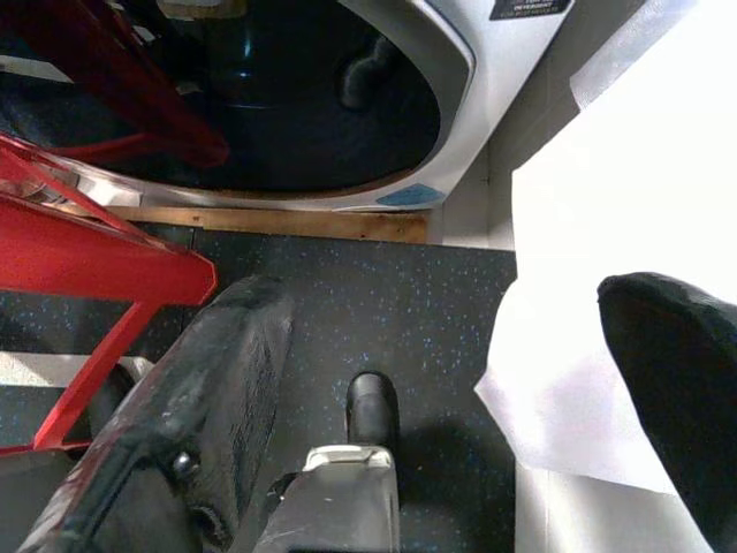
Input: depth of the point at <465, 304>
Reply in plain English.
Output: The estimated depth of the point at <465, 304> from the camera is 65.3cm.
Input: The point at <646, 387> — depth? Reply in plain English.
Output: Along the camera's viewing axis, the point at <646, 387> is 8.5cm out.
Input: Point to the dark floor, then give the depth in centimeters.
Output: <380, 300>, 65.5cm
